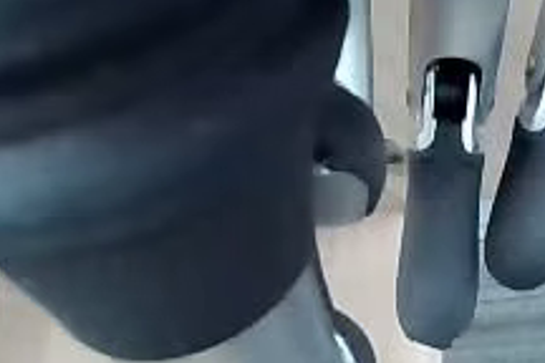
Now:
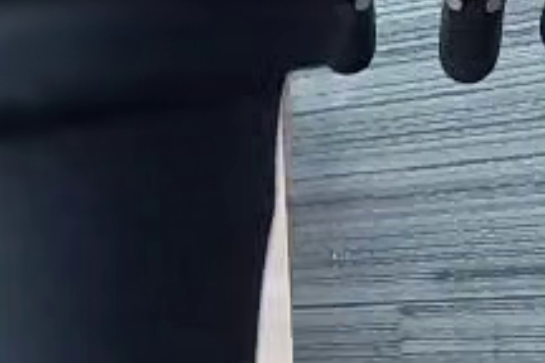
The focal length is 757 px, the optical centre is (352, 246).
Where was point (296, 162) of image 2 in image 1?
hidden
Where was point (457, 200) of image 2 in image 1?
out of view
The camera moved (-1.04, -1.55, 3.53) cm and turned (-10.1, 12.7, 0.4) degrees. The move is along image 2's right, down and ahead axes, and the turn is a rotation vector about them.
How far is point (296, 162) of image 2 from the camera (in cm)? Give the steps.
Same point in image 1: hidden, so can't triangulate
Estimated depth: about 72.1 cm
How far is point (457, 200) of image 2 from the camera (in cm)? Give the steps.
Same point in image 1: out of view, so can't triangulate
Estimated depth: about 65.8 cm
